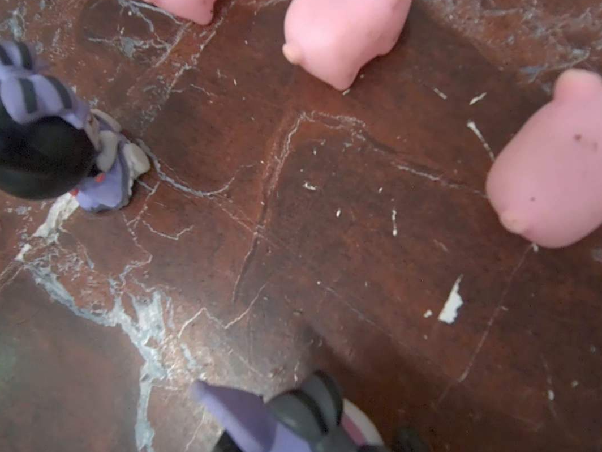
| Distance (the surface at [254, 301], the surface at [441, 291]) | 0.059 m |
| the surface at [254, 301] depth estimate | 0.126 m |
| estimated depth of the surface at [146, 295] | 0.135 m |
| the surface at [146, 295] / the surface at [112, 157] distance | 0.046 m |
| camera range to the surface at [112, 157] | 0.133 m |
